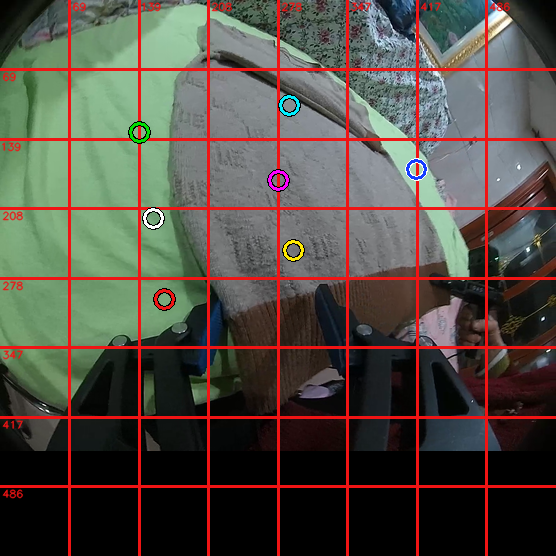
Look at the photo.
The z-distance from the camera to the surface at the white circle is 10.6 cm.
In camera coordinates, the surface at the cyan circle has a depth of 27.2 cm.
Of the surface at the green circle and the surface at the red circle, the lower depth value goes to the surface at the red circle.
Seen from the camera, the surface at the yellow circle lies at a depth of 14.4 cm.
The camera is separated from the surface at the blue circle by 62.7 cm.
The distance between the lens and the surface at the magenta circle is 16.9 cm.
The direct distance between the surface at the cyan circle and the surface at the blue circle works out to 61.1 cm.
